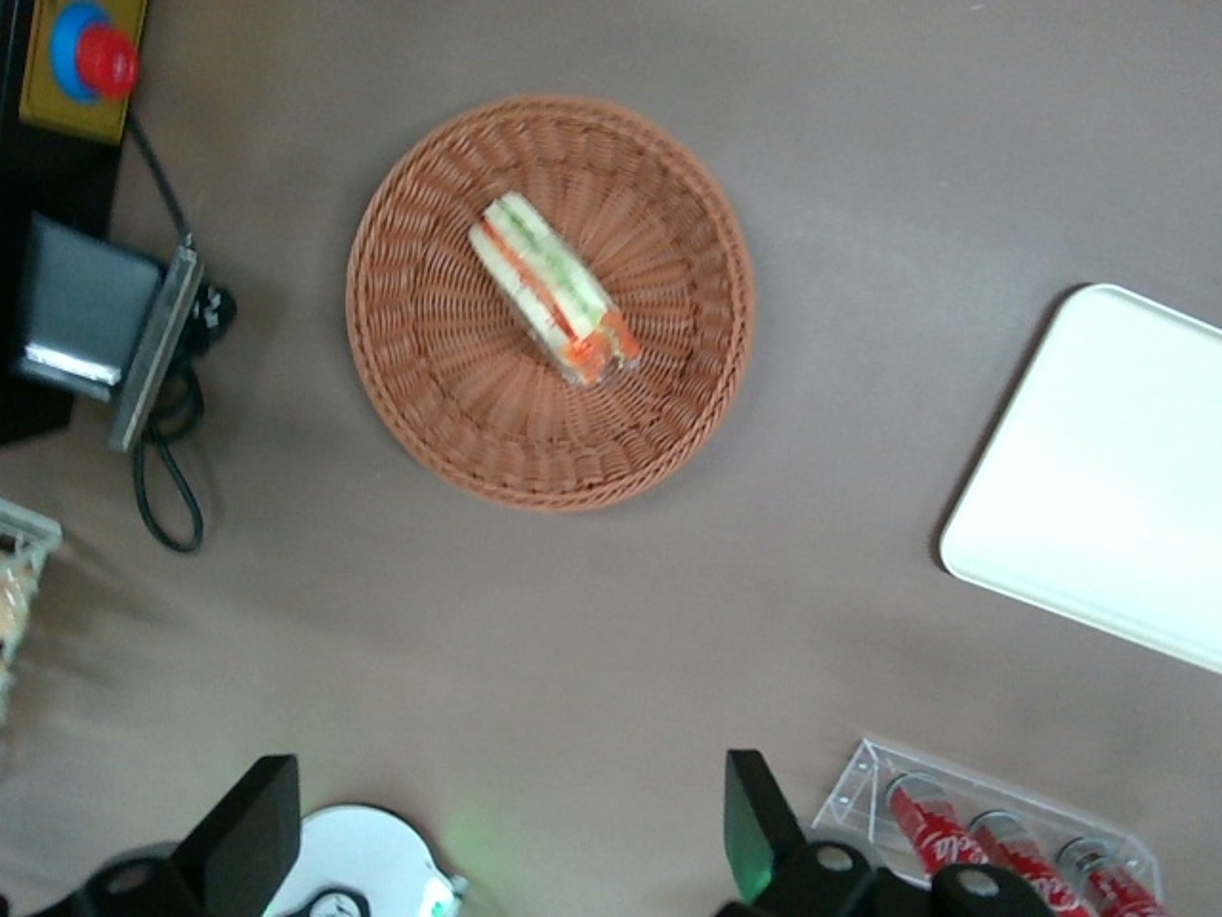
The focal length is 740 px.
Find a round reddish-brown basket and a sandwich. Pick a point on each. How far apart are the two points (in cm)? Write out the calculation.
Round reddish-brown basket: pixel (440, 363), depth ≈ 58.3 cm
Sandwich: pixel (552, 289), depth ≈ 48.1 cm
Gap across the image ≈ 10.3 cm
Depth gap = 58.3 - 48.1 = 10.2 cm
Straight-line distance = √(gap across the image² + depth gap²) = √(10.3² + 10.2²) = 14.5 cm
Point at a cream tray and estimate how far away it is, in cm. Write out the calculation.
Location: (1119, 480)
Edge pixels: (1073, 619), (1185, 316)
Apparent size = √((1185 - 1073)² + (619 - 316)²) = 323 px
Physical size ≈ 27.1 cm
Depth = focal length × physical size / apparent size = 740 × 27.1 / 323 = 62.1 cm
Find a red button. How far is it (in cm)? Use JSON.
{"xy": [113, 63], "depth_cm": 48.7}
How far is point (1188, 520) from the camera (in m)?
0.639
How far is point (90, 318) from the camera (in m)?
0.519
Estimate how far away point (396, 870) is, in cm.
69.6
